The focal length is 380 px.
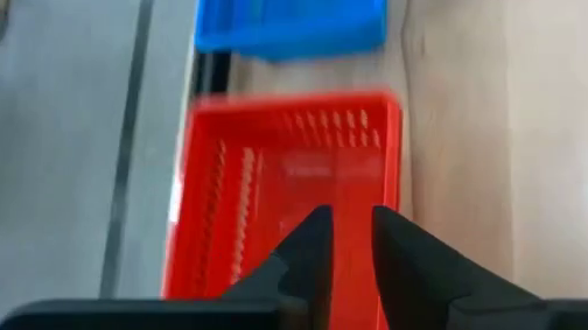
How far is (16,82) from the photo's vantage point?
198.2 cm

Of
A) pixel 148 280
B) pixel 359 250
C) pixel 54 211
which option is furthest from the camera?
pixel 54 211

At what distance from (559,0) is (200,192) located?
222 millimetres

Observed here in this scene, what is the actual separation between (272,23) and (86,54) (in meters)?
1.810

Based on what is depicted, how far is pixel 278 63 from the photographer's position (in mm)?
266

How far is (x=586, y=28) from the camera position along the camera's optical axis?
0.181 m

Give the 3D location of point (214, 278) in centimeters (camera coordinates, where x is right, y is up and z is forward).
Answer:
(-4.7, -6.7, 22.9)

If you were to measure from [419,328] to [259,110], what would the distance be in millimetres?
147

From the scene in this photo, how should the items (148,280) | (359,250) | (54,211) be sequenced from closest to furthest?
1. (359,250)
2. (148,280)
3. (54,211)

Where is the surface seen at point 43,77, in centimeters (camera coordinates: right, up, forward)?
(-120.9, 42.5, 188.4)

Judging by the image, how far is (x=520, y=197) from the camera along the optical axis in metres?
0.184

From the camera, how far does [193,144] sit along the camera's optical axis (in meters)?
0.211

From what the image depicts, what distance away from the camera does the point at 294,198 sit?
9.41 inches

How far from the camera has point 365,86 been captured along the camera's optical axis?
23.3cm

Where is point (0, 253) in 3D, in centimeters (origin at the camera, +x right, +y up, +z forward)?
(-133.9, -40.4, 181.2)

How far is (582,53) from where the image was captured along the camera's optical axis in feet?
0.590

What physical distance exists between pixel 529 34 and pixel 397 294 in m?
0.183

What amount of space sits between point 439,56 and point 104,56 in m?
1.808

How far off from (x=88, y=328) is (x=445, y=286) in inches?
1.99

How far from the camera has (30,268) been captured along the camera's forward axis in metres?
1.701

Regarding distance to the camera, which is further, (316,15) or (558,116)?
(316,15)

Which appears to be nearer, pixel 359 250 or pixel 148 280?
pixel 359 250

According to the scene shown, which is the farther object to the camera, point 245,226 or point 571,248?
point 245,226
